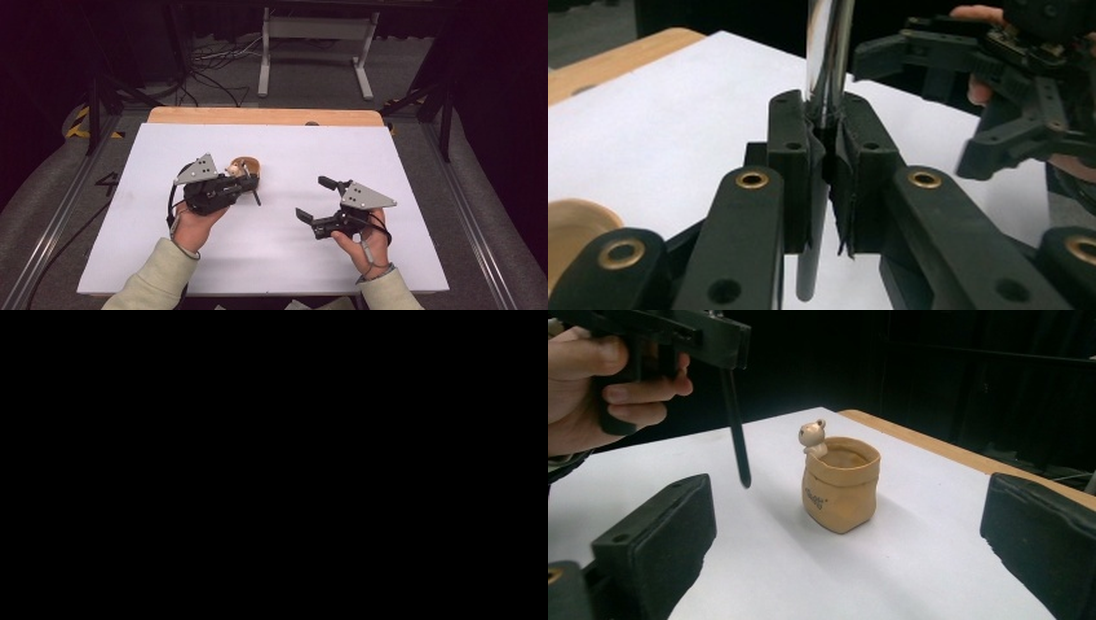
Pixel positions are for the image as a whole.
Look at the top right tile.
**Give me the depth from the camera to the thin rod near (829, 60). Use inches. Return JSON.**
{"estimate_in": 3.7}

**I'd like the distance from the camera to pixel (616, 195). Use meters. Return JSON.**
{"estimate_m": 0.303}

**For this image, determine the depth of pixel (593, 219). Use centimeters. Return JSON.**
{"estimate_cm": 19.9}

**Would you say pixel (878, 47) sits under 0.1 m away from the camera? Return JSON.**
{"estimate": false}

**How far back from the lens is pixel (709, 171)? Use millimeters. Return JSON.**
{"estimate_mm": 348}

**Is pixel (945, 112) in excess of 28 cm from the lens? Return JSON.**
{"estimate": true}

